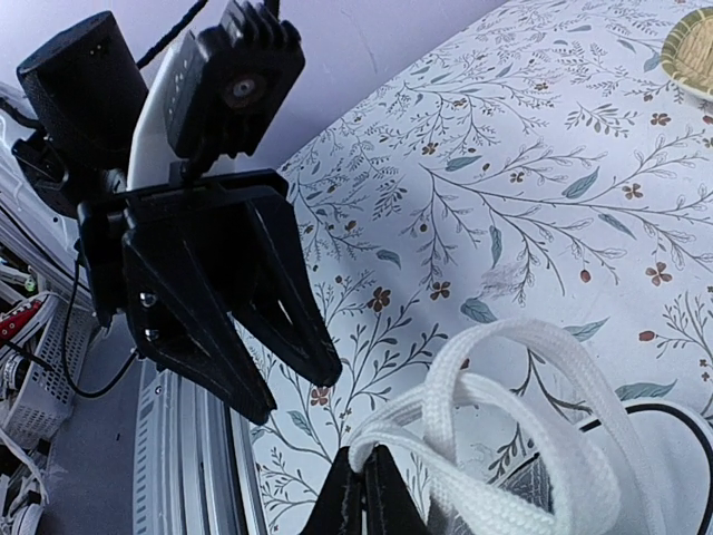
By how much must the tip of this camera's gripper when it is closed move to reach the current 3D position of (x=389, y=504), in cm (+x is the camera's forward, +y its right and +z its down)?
(-2.9, 0.5, -0.6)

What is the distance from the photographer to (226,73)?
0.311 ft

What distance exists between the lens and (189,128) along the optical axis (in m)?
0.109

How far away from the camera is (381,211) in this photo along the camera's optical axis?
12.75 inches

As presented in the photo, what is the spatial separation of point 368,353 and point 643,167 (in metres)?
0.219

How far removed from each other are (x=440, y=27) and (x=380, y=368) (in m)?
0.593

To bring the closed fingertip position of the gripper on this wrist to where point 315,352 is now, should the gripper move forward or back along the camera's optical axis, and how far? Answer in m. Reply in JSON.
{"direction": "forward", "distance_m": 0.046}

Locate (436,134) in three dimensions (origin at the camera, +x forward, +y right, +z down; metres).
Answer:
(0.352, 0.076, -0.128)

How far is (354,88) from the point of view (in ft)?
1.908

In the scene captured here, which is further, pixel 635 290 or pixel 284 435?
pixel 284 435

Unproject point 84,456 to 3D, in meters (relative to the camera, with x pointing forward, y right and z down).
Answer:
(0.383, -0.378, 0.263)

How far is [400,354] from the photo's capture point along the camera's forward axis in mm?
224

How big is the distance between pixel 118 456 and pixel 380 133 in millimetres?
479

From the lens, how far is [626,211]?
184 millimetres

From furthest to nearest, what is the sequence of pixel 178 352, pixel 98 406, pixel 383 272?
1. pixel 98 406
2. pixel 383 272
3. pixel 178 352

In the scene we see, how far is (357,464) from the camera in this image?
8.1cm

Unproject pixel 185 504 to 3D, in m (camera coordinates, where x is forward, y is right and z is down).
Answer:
(0.238, -0.136, 0.189)

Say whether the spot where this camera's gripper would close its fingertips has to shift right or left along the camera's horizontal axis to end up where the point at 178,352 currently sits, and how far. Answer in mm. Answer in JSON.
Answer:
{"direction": "left", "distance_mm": 75}

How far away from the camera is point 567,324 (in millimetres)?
172

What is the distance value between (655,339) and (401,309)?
0.154m

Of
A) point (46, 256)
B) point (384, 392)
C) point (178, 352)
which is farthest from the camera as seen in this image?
point (46, 256)

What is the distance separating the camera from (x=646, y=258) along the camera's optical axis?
162 millimetres

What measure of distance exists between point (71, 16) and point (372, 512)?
0.685 metres

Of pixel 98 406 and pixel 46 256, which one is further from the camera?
pixel 46 256

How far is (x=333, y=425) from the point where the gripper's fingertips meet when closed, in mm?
133

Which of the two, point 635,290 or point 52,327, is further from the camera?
point 52,327

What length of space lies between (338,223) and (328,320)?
0.357 ft
